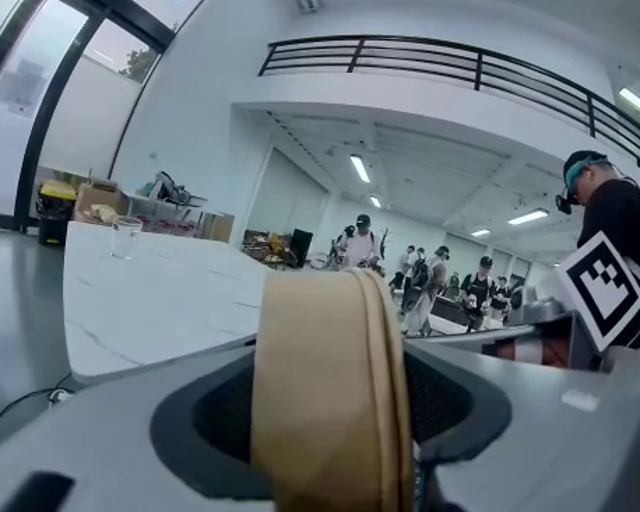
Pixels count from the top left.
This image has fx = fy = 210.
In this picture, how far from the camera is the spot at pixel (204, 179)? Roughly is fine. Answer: I'd say 280 centimeters.
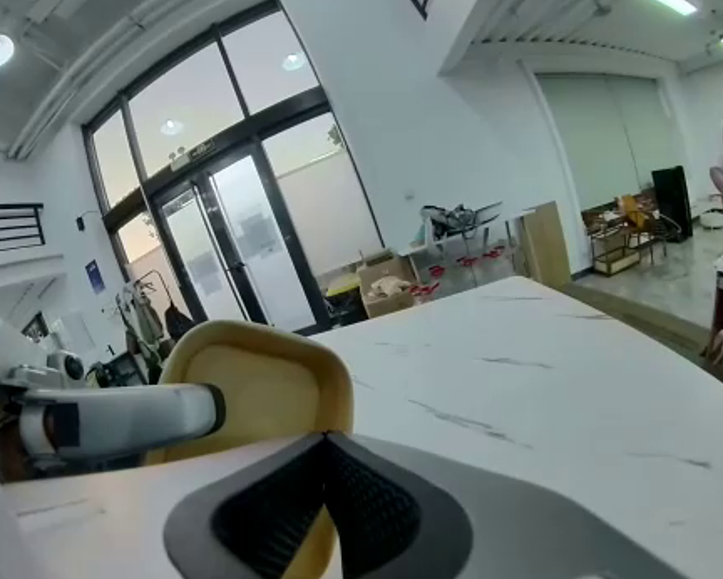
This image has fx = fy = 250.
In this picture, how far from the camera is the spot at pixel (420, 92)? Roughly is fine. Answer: I'd say 234 centimeters.
